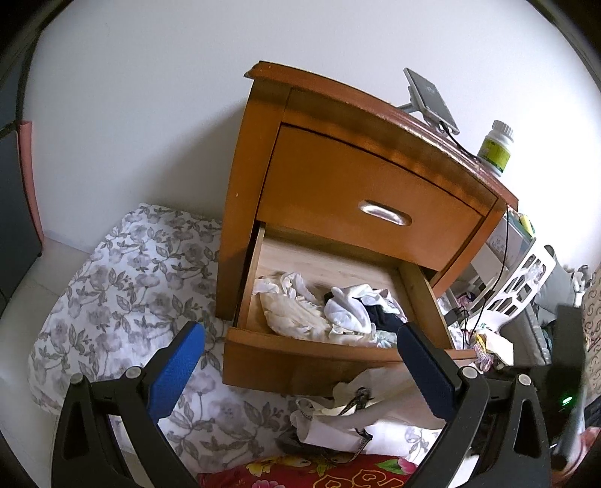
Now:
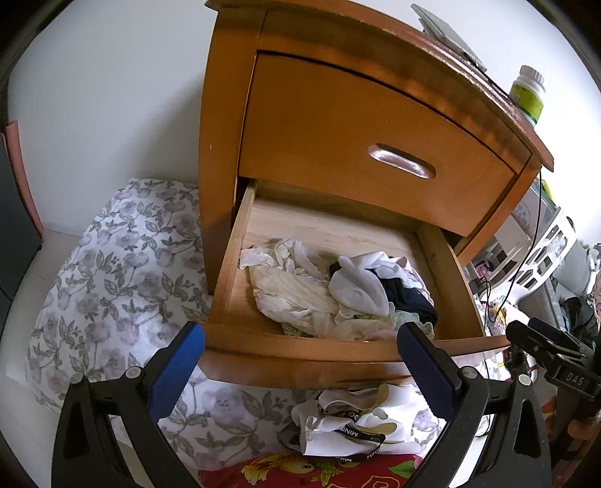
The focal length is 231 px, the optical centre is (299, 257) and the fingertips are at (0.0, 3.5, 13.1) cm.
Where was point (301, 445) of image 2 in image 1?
[300, 438]
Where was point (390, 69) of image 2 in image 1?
[380, 142]
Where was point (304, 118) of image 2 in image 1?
[311, 179]
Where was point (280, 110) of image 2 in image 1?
[293, 171]
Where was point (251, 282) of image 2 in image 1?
[262, 305]
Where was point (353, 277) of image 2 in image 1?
[343, 303]
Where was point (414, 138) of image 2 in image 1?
[395, 195]
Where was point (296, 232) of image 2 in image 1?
[297, 267]
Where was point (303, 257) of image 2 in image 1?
[303, 287]
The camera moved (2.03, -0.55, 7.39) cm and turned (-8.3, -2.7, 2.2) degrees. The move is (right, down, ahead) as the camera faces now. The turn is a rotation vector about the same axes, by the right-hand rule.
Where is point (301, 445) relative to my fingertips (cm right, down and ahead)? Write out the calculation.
Match in image 1: (300, 438)
Lens distortion: noticeable, but triangulation still works here
Without the rotation = (300, 438) rotated by (8.3, 2.7, -2.2) degrees = (316, 389)
Disparity in y = 389 - 445 = -56 px
Pixels from centre = 389 - 257 = 132 px
Depth = (focal length * move down - pixels from centre * move ahead) / disparity = (231 * (-0.55) - 132 * 7.39) / (-56) = (-127.05 - 975.48) / (-56) = -1102.53 / (-56) = 19.7 cm
Right of the camera ≈ 0.2 cm
Down from the camera ≈ 21.3 cm
Offset = (right, down, depth) - fingertips = (0.2, 21.3, 19.7) - (0.0, 3.5, 13.1) = (0.2, 17.8, 6.6) cm
Between the fingers? no
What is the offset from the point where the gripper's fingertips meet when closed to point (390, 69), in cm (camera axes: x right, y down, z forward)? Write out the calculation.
Match in image 1: (380, 142)
Lens distortion: too large to triangulate
Depth by eye ≈ 15.2 cm
Right of the camera ≈ 8.7 cm
Down from the camera ≈ -18.1 cm
Offset = (right, down, depth) - fingertips = (8.7, -18.1, 15.2) - (0.0, 3.5, 13.1) = (8.7, -21.6, 2.1) cm
Between the fingers? no
